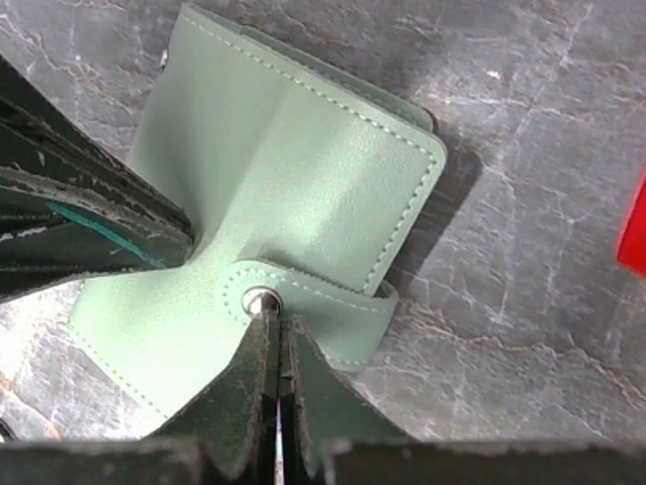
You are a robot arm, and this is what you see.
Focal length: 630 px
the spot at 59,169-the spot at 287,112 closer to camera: the spot at 59,169
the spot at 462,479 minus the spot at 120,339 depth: -14.4 centimeters
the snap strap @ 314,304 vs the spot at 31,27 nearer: the snap strap @ 314,304
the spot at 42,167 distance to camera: 11.6 centimeters
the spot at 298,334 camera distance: 12.8 centimeters
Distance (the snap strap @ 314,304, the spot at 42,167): 6.9 centimeters
